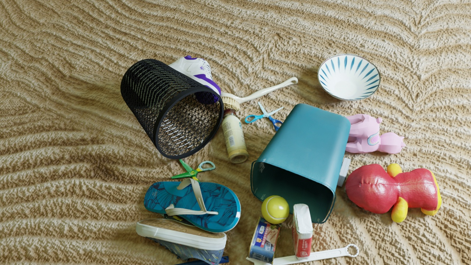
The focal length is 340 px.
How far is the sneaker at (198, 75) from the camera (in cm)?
106.0
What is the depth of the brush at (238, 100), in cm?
103.7
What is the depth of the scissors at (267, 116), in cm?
100.8
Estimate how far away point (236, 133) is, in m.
0.930
